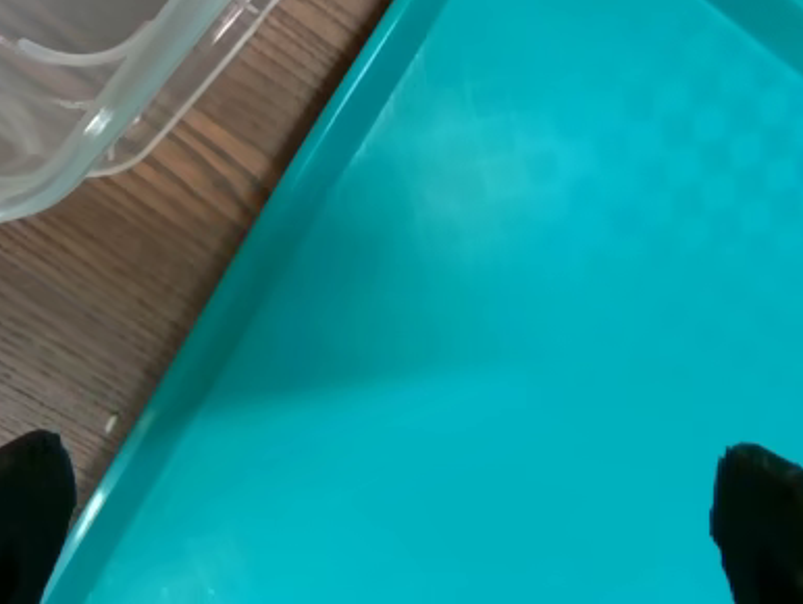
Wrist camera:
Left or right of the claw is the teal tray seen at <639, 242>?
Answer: Right!
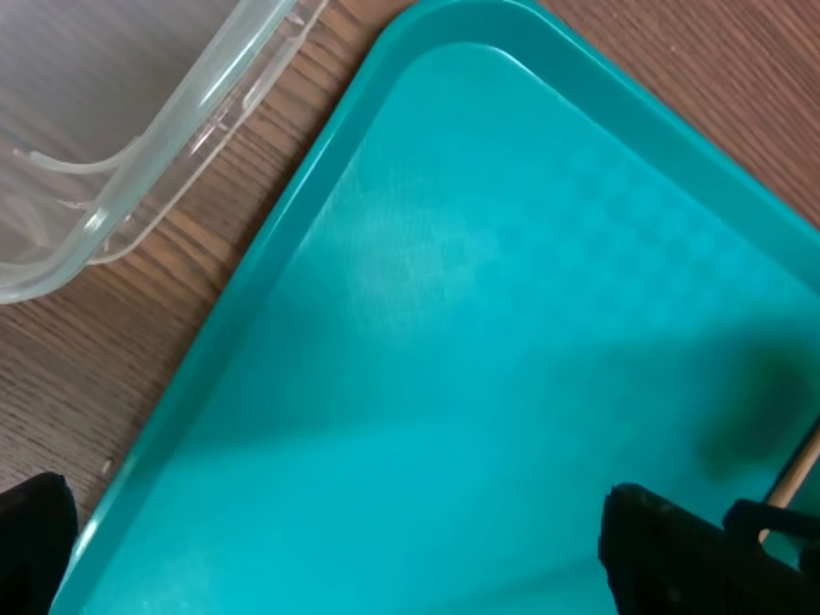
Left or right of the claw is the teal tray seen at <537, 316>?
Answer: Right!
